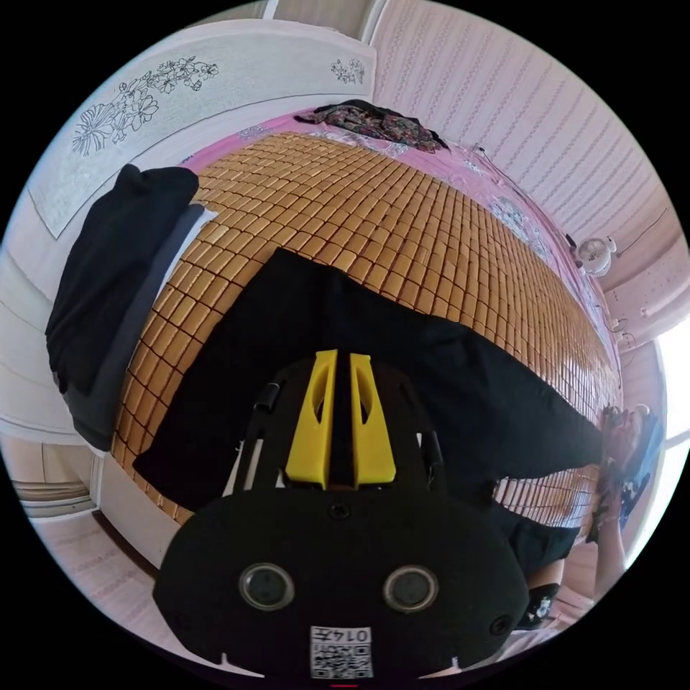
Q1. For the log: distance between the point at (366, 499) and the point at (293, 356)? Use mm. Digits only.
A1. 164

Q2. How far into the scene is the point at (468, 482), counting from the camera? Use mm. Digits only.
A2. 176

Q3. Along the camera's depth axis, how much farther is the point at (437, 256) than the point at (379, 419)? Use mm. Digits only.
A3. 207

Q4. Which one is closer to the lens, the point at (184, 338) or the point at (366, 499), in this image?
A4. point at (366, 499)

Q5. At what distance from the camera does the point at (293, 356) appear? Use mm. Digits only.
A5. 197

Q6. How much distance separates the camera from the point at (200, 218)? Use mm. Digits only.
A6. 198

